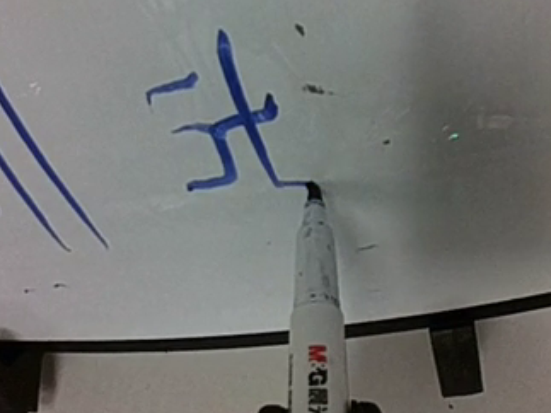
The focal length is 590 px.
1. Tell me how far into the scene the marker at x=316, y=308 sits, measured from the camera.
A: 106 mm
B: 63 mm
C: 38 mm
D: 23 mm
A
2. Pick the nearer of point x=16, y=118 and point x=391, y=11.
A: point x=16, y=118
B: point x=391, y=11
B
3. Which one's further back, point x=4, y=5 or point x=203, y=180?
A: point x=203, y=180
B: point x=4, y=5
A
